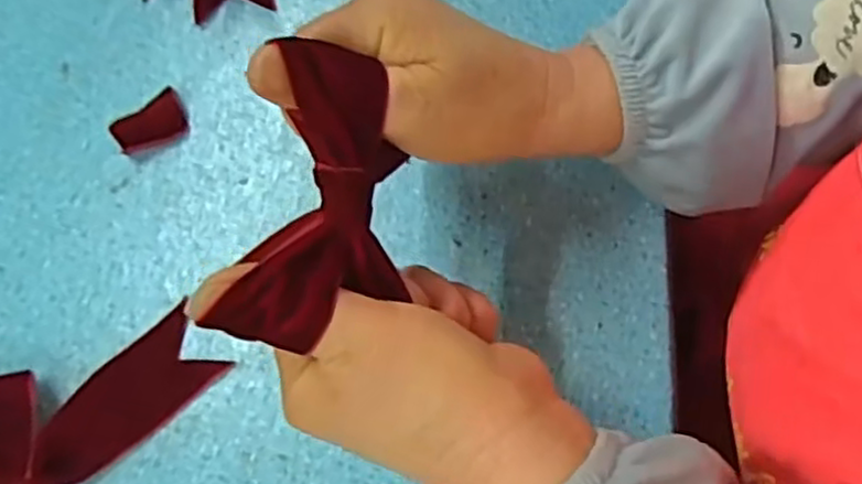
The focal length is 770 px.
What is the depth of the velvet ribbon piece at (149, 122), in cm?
37.9
